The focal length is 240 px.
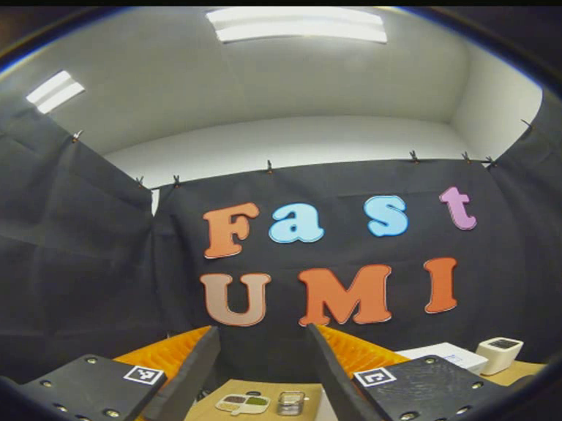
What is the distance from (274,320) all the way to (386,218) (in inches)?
25.62

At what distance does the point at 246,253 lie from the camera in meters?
0.97

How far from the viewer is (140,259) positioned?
1017 millimetres

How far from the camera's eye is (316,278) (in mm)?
862

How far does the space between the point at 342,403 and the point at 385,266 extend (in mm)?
856

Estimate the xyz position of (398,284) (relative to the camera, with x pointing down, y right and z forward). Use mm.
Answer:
(300, 450, 759)

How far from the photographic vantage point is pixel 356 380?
0.193 feet

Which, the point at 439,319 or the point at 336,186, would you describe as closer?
the point at 439,319

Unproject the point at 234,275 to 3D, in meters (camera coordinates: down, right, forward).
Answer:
(0.316, -0.199, 0.956)

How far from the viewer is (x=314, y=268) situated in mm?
884

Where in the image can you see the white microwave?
(446, 354)

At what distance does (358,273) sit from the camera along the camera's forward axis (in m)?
0.82

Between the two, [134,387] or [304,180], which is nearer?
[134,387]

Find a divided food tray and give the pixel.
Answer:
(243, 403)

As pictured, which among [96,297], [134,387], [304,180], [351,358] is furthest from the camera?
[304,180]

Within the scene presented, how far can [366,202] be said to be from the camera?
0.94 meters

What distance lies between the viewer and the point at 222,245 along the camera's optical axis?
102.6cm

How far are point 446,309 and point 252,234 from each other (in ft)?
3.01

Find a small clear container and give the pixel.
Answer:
(290, 403)

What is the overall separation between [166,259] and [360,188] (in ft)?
3.29
